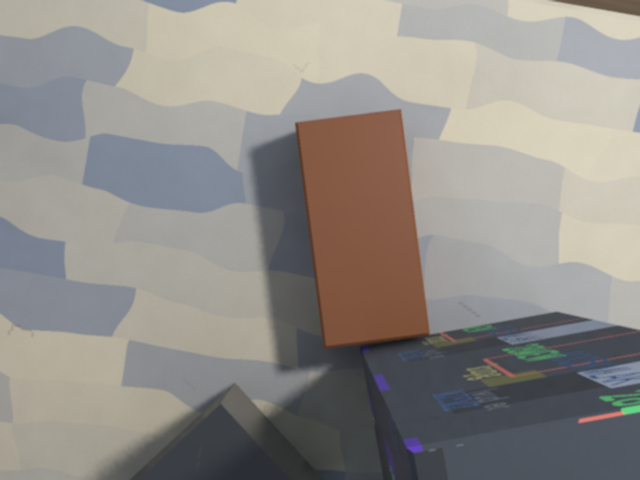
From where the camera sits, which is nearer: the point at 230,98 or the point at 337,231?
the point at 337,231

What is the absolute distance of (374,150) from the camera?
36.2cm

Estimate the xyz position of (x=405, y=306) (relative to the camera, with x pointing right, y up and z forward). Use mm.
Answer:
(25, -19, 362)

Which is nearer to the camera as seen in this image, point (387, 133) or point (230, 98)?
point (387, 133)

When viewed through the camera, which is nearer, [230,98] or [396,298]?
[396,298]

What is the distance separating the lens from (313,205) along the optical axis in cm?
36.2

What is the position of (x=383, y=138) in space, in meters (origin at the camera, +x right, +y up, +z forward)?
(0.018, 0.029, 0.363)

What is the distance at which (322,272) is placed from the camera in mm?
362

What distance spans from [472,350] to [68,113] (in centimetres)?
15.4

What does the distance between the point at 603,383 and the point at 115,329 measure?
20.8 centimetres

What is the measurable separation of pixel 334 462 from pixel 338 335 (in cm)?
4.8

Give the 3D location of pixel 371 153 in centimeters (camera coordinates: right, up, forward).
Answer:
(1.5, 2.5, 36.2)

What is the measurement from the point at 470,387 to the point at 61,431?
0.19m

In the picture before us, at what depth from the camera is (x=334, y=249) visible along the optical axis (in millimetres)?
362

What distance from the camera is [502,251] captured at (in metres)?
0.39

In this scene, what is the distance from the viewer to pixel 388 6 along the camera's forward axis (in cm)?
38.8

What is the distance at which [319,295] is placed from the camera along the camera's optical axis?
362 millimetres

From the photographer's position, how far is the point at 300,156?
1.190ft

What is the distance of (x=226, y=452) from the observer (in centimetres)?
33.0

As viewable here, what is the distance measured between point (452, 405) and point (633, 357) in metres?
0.04

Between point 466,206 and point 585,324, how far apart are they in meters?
0.07
